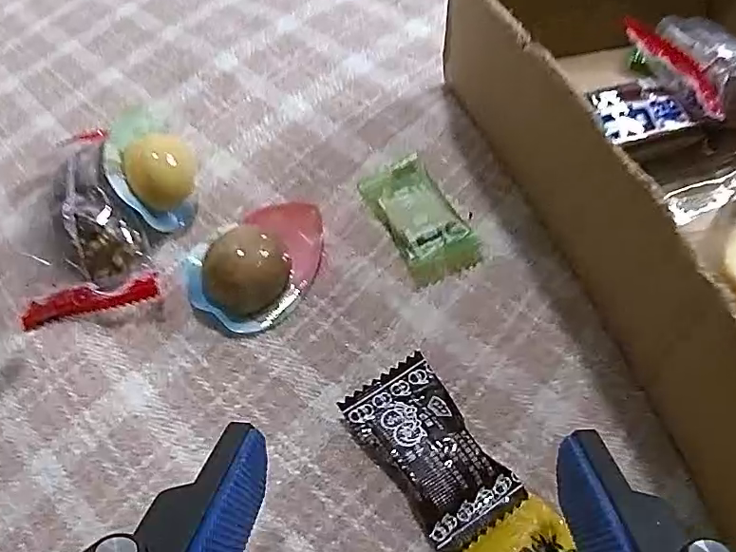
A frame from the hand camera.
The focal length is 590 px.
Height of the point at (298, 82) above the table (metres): 0.00
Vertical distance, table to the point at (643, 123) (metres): 0.03
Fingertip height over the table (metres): 0.03
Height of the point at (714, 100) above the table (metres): 0.04
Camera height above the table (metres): 0.16
